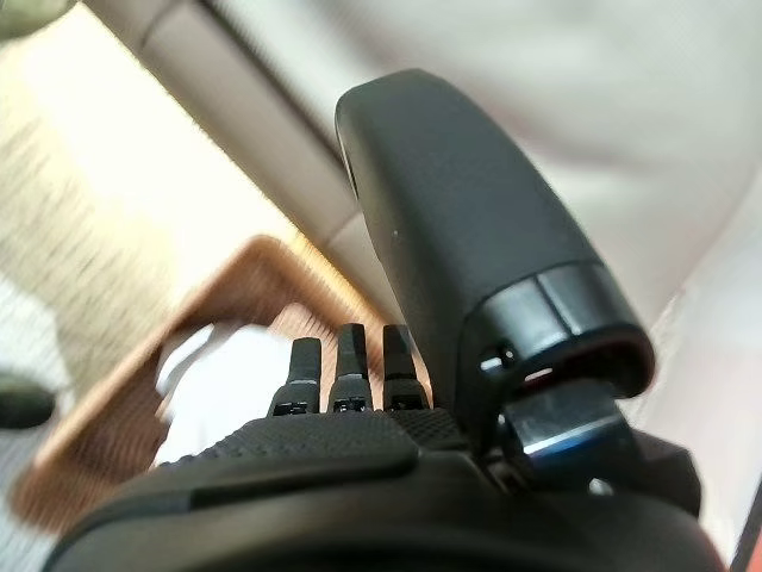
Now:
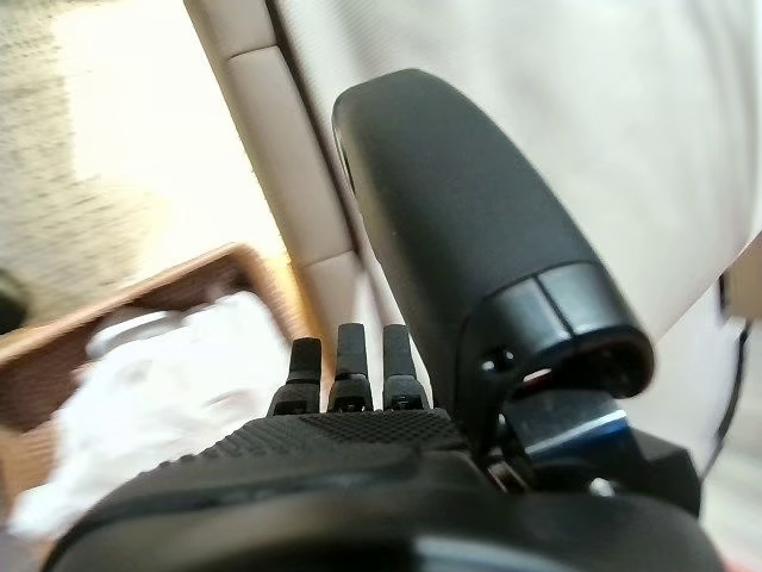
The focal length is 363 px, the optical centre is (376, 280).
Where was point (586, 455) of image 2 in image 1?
on the gripper
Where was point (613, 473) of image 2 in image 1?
on the gripper
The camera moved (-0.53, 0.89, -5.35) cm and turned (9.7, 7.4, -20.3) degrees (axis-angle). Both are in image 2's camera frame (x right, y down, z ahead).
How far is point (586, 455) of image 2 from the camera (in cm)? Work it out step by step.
Same point in image 1: it moves with the camera, so can't triangulate
Estimated depth ≈ 5.1 cm
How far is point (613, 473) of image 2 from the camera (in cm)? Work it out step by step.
Same point in image 1: it moves with the camera, so can't triangulate
Estimated depth ≈ 5.1 cm
